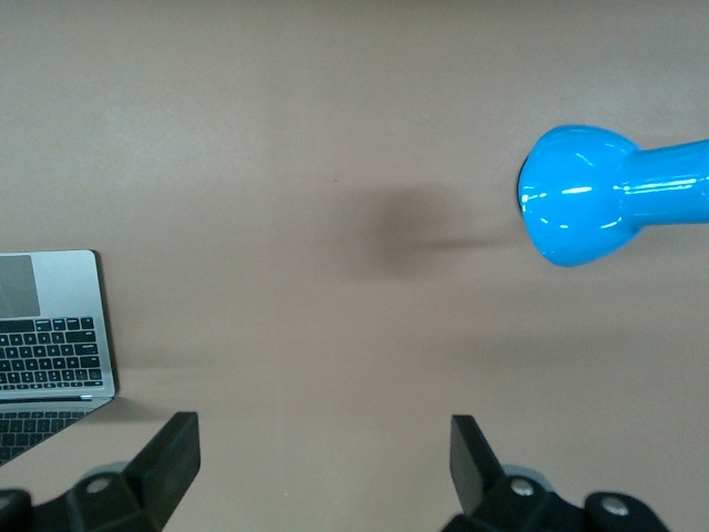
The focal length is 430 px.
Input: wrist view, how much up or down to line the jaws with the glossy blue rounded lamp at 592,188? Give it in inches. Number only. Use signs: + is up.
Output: 3.9
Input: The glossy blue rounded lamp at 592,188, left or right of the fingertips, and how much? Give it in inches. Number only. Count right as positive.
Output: 7.4
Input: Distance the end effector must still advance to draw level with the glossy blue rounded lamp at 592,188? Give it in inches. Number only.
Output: 6.5
